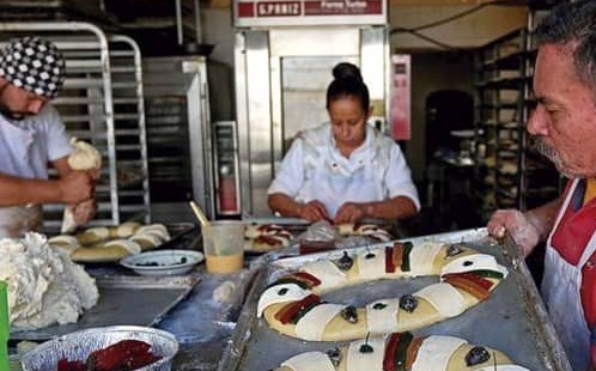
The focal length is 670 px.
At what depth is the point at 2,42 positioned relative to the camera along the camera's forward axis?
3720 mm

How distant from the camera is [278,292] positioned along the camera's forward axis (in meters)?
1.55

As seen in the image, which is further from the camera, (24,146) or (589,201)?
(24,146)

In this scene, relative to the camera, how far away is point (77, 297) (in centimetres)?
192

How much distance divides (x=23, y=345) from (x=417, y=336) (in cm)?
96

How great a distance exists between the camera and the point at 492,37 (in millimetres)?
6384

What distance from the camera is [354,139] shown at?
3.28m

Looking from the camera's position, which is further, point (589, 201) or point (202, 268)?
point (202, 268)

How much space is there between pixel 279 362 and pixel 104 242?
5.14ft

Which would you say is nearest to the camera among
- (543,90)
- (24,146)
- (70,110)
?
(543,90)

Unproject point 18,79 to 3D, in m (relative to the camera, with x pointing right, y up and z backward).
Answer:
(-1.10, 0.41, -2.77)

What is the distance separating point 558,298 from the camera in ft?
5.16

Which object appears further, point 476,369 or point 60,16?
point 60,16

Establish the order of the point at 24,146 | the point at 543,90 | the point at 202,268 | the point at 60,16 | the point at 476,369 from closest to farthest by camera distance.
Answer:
the point at 476,369 < the point at 543,90 < the point at 202,268 < the point at 24,146 < the point at 60,16

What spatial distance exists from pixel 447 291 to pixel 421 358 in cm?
29

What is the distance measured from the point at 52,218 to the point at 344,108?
7.33 ft

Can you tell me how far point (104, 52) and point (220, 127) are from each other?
1.75 meters

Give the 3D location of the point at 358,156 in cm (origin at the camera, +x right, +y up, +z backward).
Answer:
(30, 15, -333)

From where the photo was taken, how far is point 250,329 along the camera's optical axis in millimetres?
1449

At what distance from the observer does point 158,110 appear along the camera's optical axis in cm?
521

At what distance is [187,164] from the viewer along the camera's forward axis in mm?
5247

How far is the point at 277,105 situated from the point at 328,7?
81 cm

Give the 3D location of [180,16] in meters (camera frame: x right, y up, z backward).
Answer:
(-0.91, 1.31, -5.37)
